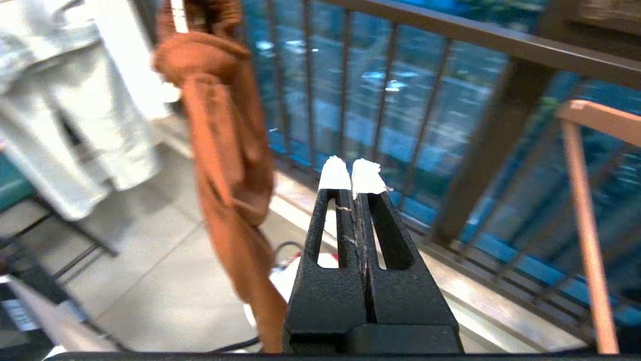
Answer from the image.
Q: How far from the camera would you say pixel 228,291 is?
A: 1.35 m
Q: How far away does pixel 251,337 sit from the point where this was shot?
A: 1.23 m
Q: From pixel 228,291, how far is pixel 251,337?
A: 0.22 m
